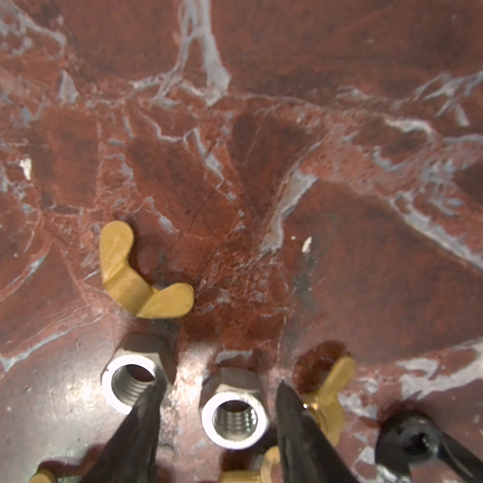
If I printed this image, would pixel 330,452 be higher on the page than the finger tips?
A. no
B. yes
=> A
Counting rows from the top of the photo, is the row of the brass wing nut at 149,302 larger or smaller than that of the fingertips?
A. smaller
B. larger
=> A
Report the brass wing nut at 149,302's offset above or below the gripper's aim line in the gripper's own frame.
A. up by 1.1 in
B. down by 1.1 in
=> A
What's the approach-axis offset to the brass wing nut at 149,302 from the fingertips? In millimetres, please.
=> 14 mm
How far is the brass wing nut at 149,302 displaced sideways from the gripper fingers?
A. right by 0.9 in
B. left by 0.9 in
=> B
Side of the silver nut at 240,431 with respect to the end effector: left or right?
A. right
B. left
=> A
